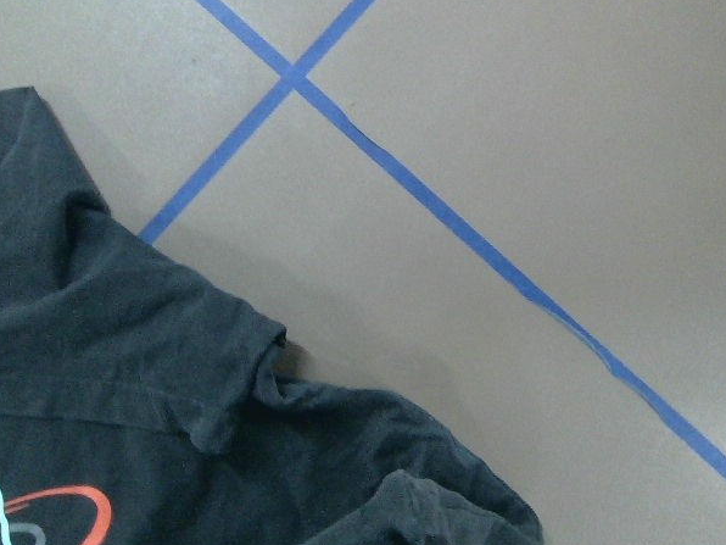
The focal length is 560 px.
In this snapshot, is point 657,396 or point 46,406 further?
point 657,396

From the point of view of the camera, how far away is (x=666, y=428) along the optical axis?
32.7 cm

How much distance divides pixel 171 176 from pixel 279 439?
16.7 cm

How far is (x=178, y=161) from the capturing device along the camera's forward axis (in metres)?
0.34

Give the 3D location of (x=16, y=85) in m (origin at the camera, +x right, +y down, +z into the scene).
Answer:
(-0.211, -0.113, 0.342)

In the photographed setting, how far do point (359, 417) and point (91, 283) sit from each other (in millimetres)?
161

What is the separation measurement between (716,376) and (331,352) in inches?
8.91

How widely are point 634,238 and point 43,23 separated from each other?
0.38 meters

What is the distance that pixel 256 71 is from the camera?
343 mm

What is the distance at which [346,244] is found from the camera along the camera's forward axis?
335mm

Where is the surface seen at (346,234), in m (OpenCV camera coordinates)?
(-0.010, -0.023, 0.335)

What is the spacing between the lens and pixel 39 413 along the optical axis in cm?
30.5

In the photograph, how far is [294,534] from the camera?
0.30m

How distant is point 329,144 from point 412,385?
152 mm

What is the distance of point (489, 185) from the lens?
33.8cm

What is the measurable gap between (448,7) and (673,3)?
139 mm

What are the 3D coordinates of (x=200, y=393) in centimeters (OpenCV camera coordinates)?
(-8.6, 6.4, 30.1)

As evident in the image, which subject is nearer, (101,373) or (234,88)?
(101,373)

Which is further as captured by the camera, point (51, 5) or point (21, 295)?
point (51, 5)

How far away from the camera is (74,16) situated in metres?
0.35

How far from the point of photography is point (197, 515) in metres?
0.30
